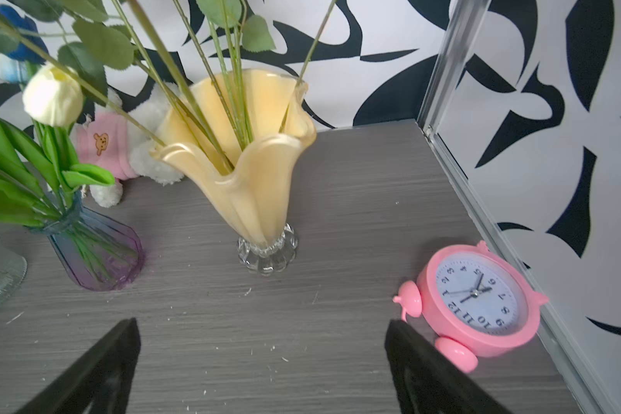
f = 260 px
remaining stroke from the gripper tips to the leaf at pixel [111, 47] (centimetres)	14.6
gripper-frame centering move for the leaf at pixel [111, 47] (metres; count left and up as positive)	[0.120, 0.087]
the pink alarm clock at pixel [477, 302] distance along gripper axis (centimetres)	14.0
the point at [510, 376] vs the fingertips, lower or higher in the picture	lower
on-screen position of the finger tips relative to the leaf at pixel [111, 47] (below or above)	below
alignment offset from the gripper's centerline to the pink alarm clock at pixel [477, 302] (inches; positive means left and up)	[-8.7, -5.8]
